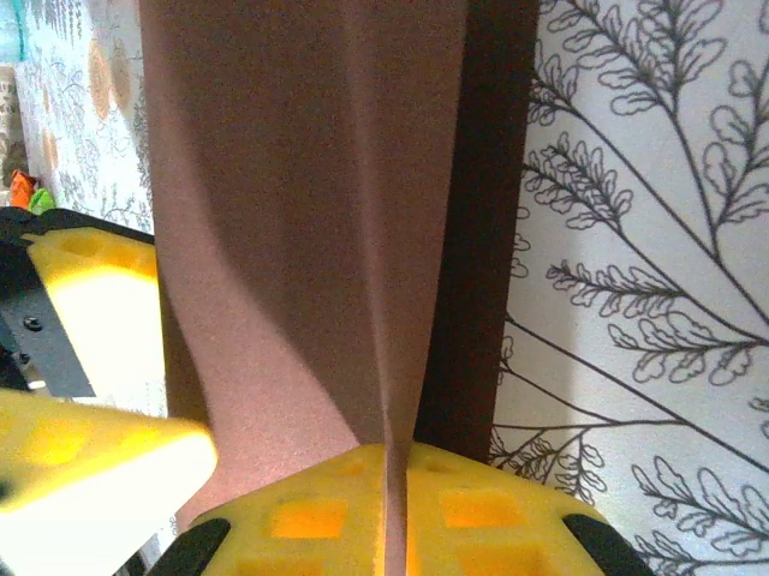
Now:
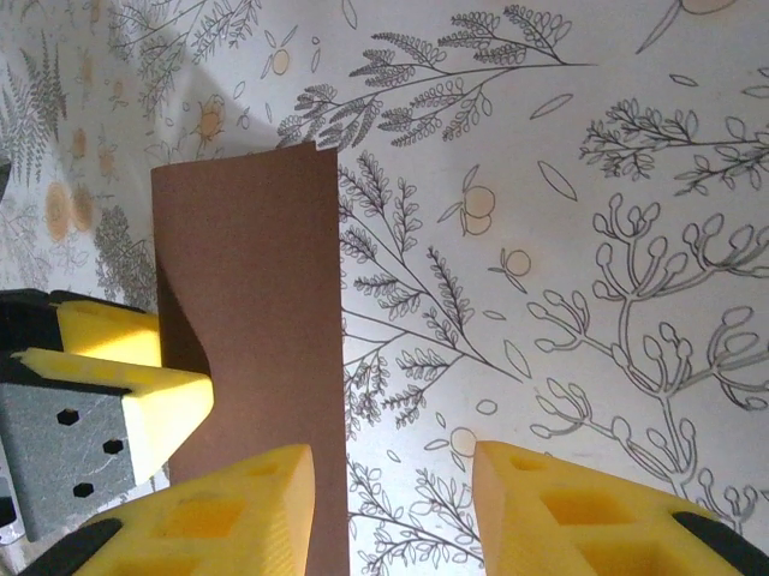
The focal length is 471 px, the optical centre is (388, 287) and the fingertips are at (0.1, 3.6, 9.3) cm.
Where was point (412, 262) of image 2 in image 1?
[751, 255]
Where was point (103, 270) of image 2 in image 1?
[144, 166]
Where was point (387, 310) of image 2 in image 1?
[633, 354]
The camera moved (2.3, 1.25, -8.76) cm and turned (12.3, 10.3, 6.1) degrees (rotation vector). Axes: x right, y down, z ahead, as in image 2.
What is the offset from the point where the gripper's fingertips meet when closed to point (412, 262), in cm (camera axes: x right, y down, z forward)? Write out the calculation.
Same point in image 1: (751, 255)
Lens distortion: small
Corrected for the turn = (751, 255) rotated by (-12.3, -10.3, -6.1) degrees = (632, 324)
Shift in x = 632 - 412 = 220 px
Pixels from centre = 632 - 388 = 244 px
Depth = (focal length × move right - pixels from centre × move ahead) / shift = (471 × 2.3 - 244 × (-8.76)) / 220 = (1083.3 - (-2137.44)) / 220 = 3220.74 / 220 = 14.6 cm
Right of the camera = (x - centre x) × depth / focal length = (412 - 388) × 14.6 / 471 = 0.7 cm
Down from the camera = (y - centre y) × depth / focal length = (262 - 287) × 14.6 / 471 = -0.8 cm
Offset = (right, down, depth) - fingertips = (0.7, -0.8, 14.6) - (0.1, 3.6, 9.3) = (0.6, -4.4, 5.3) cm
Between the fingers? no
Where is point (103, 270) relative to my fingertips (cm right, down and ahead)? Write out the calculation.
Same point in image 1: (144, 166)
Lens distortion: small
Corrected for the turn = (144, 166) rotated by (-12.3, -10.3, -6.1) degrees = (26, 295)
Shift in x = 26 - 103 = -77 px
Pixels from centre = 26 - 388 = -362 px
Depth = (focal length × move right - pixels from centre × move ahead) / shift = (471 × 2.3 - (-362) × (-8.76)) / (-77) = (1083.3 - 3171.12) / (-77) = -2087.82 / (-77) = 27.1 cm
Right of the camera ≈ -16.6 cm
Down from the camera ≈ -1.0 cm
Offset = (right, down, depth) - fingertips = (-16.6, -1.0, 27.1) - (0.1, 3.6, 9.3) = (-16.7, -4.6, 17.8) cm
Between the fingers? no
